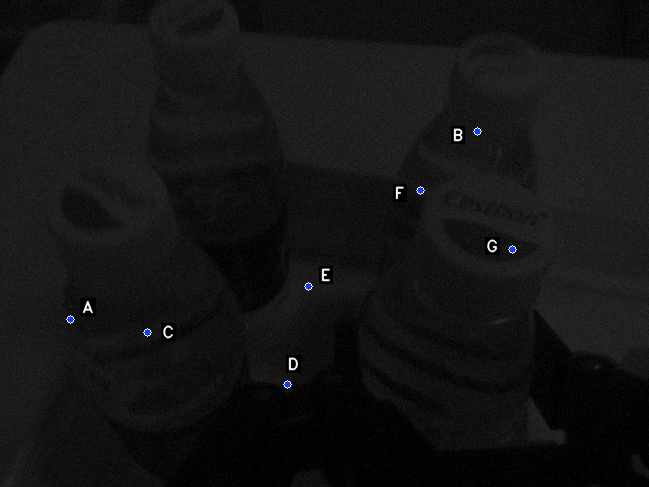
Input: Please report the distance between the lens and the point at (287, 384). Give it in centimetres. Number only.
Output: 32.8
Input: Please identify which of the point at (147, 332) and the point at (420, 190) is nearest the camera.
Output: point at (147, 332)
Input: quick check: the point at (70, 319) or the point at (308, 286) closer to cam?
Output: point at (70, 319)
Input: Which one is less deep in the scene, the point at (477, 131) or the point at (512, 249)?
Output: point at (512, 249)
